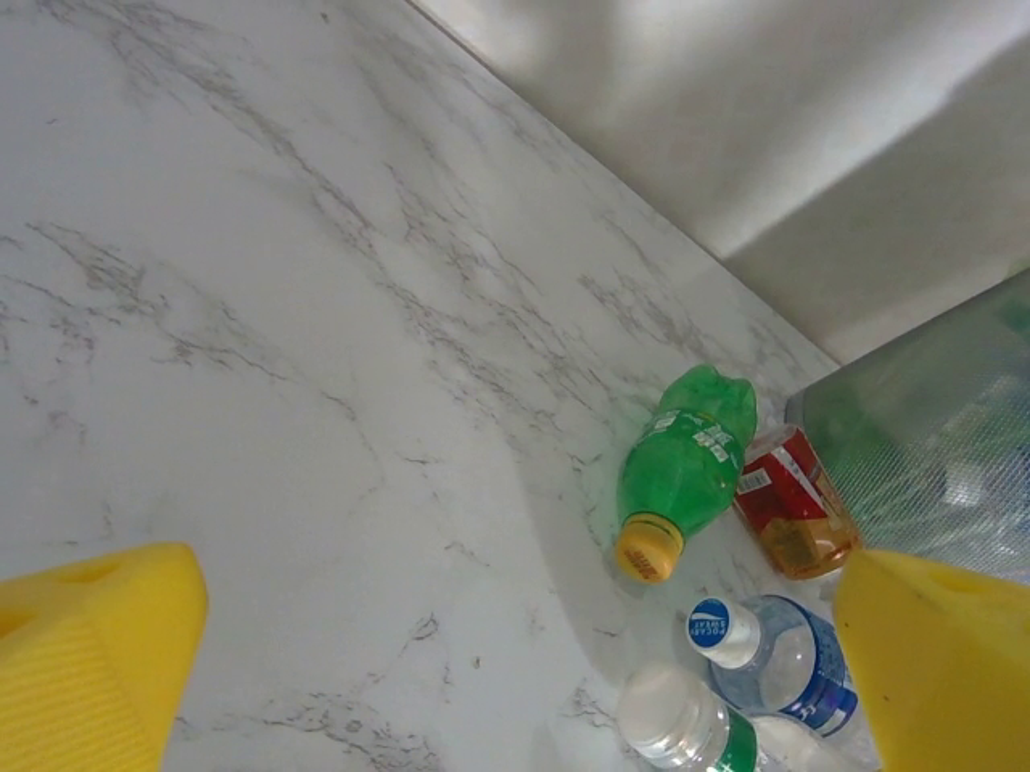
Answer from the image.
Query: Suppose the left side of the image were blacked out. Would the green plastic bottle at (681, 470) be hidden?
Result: no
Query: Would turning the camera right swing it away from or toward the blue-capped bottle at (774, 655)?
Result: toward
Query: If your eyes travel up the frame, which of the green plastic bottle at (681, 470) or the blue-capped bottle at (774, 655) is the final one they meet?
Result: the green plastic bottle
